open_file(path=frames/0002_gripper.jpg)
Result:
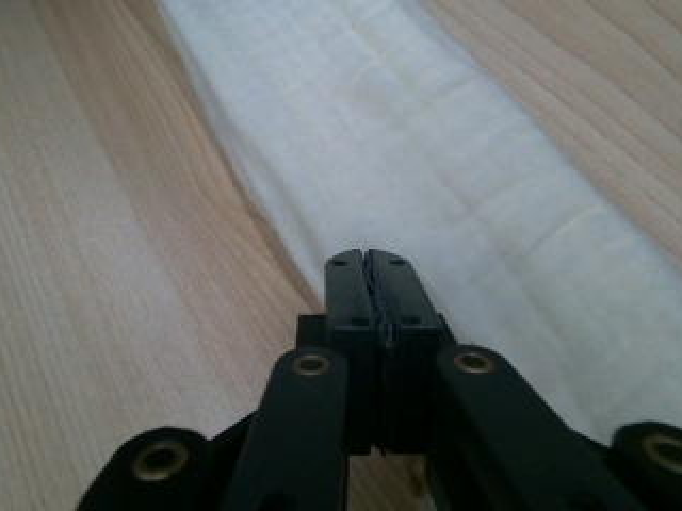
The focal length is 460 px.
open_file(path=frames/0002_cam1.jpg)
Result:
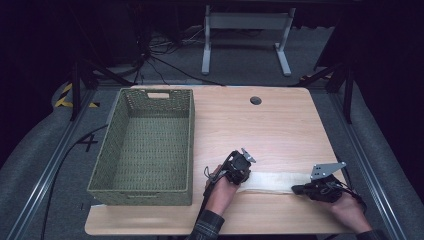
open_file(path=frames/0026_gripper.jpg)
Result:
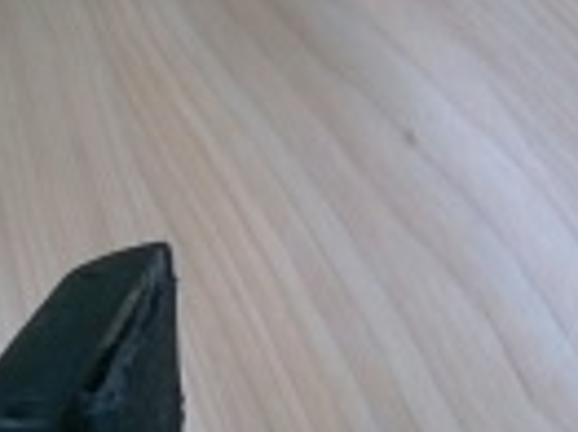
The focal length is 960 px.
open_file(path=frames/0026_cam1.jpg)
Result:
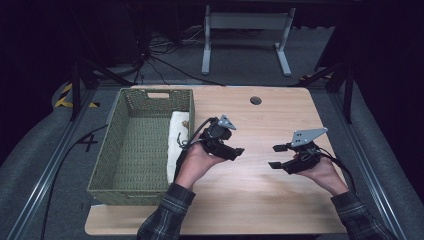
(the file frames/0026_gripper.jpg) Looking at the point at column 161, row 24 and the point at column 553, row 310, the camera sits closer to the point at column 553, row 310.
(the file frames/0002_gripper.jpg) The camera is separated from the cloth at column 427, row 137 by 0.115 metres.
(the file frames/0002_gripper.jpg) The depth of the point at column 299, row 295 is 0.119 metres.
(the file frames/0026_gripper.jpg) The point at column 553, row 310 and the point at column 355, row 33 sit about 0.092 metres from each other.
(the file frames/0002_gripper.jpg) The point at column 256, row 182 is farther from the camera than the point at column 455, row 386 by 0.069 metres.
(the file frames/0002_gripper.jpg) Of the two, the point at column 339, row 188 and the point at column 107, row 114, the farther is the point at column 107, row 114.
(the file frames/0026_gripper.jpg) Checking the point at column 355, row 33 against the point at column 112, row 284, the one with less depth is the point at column 112, row 284.
